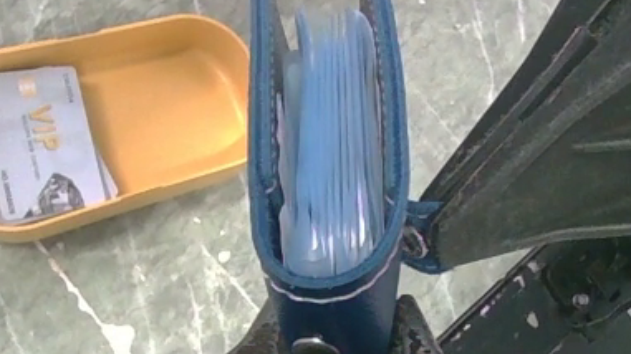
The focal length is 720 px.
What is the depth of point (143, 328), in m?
0.427
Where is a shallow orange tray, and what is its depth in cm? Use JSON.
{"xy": [164, 68], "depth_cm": 46.6}
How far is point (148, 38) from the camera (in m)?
0.447
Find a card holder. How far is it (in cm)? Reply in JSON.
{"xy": [330, 151], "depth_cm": 9.9}
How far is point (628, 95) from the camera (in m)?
0.139
